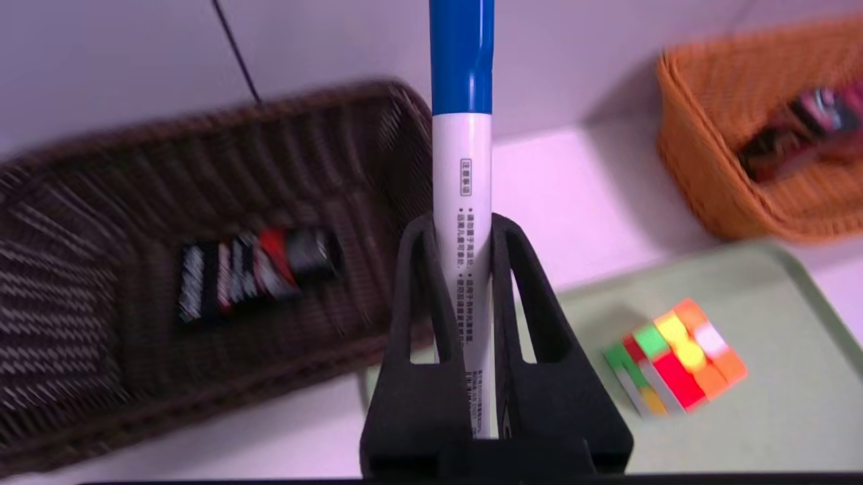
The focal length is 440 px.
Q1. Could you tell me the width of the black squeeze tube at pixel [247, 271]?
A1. 5.8 cm

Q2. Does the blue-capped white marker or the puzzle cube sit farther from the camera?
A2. The puzzle cube

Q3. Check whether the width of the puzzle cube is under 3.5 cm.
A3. No

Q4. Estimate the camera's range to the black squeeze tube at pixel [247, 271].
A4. 31.3 cm

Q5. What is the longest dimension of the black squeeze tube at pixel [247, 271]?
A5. 12.6 cm

